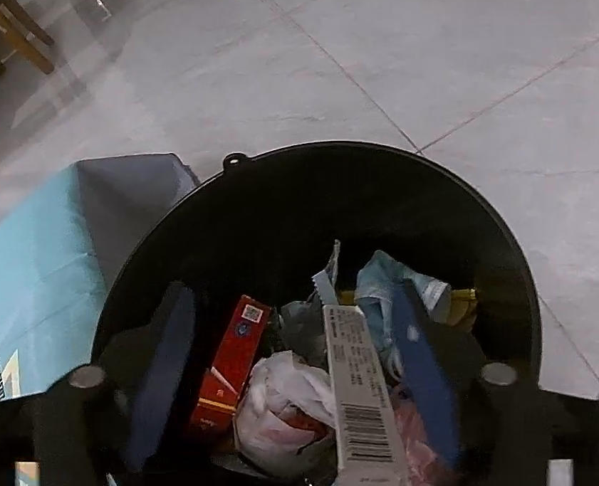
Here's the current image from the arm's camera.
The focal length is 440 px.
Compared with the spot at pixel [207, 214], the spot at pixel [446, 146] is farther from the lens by 378 millimetres.
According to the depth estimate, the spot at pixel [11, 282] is 331 millimetres from the camera.
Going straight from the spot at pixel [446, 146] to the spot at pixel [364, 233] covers 433 millimetres.
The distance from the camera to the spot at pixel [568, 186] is 522 millimetres.
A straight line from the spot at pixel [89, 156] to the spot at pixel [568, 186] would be 1008 millimetres long.
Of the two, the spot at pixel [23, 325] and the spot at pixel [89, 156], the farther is the spot at pixel [89, 156].
